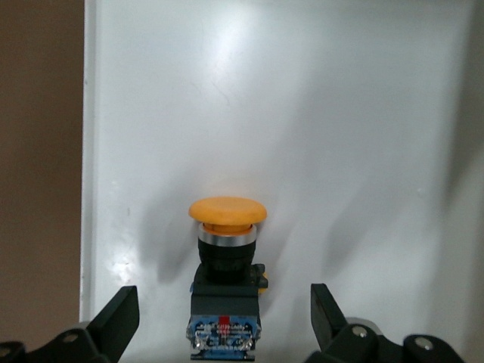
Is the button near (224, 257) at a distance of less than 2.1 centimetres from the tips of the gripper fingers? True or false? false
